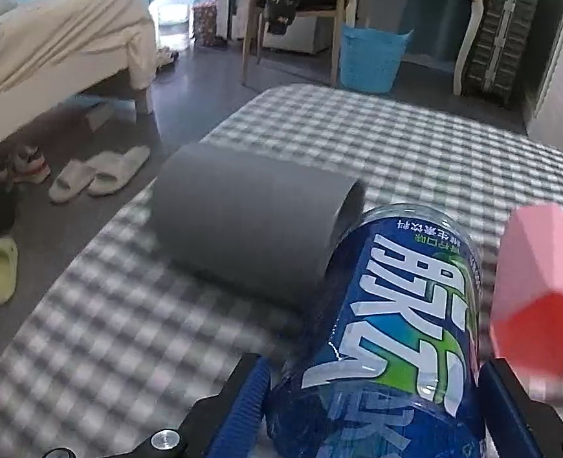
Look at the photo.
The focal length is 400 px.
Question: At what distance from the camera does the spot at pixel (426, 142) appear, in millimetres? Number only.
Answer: 357

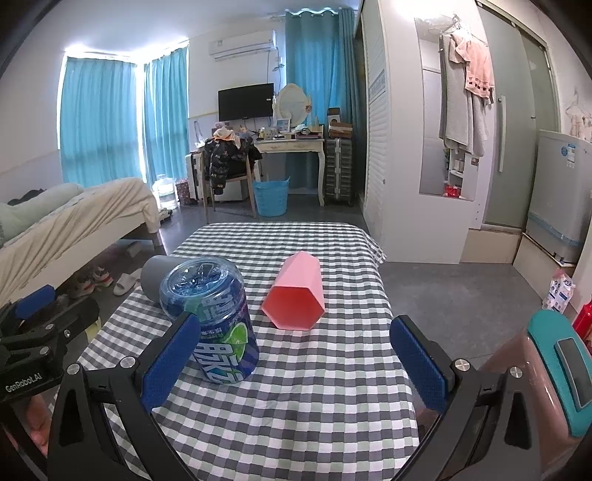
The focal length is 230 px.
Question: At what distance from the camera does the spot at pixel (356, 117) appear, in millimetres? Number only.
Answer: 2148

